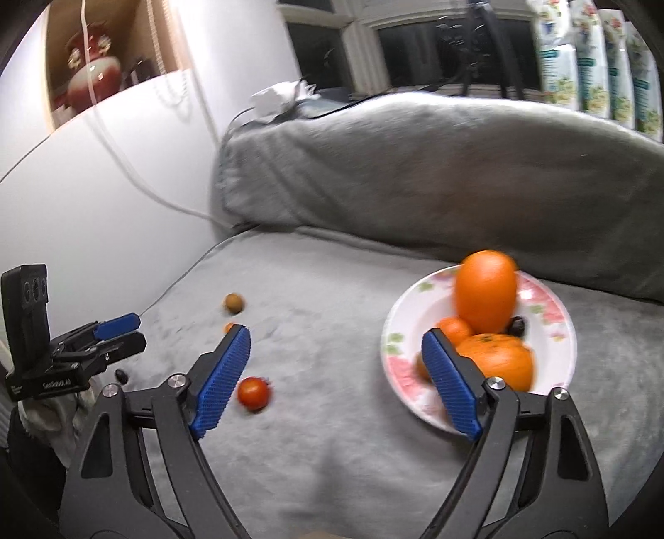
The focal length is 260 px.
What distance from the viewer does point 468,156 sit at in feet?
0.689

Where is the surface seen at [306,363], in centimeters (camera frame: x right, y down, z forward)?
(-2.7, 10.1, 24.1)

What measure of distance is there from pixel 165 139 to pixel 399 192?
429mm

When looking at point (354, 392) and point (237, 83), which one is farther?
point (237, 83)

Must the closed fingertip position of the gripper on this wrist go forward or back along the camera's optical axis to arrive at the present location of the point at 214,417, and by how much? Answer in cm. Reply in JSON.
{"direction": "back", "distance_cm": 6.2}

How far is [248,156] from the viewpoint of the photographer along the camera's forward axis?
1.377 ft

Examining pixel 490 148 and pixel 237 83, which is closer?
pixel 490 148

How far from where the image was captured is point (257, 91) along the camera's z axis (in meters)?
0.484

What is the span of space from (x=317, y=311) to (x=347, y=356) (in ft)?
0.244

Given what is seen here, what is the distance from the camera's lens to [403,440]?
0.516ft

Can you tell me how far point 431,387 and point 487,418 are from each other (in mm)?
134

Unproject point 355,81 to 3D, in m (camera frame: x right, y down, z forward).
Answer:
(0.088, -0.730, 0.845)

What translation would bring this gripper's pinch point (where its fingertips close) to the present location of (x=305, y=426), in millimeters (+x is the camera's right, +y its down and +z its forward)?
(-26, 104, 57)

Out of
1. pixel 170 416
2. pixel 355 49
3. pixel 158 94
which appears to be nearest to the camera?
pixel 170 416

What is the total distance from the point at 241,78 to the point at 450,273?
57.4cm

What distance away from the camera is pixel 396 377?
178 mm

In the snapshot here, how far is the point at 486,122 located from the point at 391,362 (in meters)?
0.235

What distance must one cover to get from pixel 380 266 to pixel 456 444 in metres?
0.234

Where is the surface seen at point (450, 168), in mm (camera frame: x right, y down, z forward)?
(117, -95, 227)

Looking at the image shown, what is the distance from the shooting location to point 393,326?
220mm

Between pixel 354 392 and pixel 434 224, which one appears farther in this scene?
pixel 434 224

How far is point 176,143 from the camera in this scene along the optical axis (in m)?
0.386

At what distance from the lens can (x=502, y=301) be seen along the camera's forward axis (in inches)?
6.87

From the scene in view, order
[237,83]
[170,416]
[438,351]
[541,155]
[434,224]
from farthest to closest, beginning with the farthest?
[237,83] > [434,224] > [541,155] > [438,351] > [170,416]

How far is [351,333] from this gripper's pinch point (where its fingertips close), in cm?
13.6

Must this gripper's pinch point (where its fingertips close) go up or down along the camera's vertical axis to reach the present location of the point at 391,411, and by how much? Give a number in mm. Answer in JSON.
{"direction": "down", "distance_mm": 86}

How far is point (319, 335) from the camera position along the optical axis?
0.879 feet
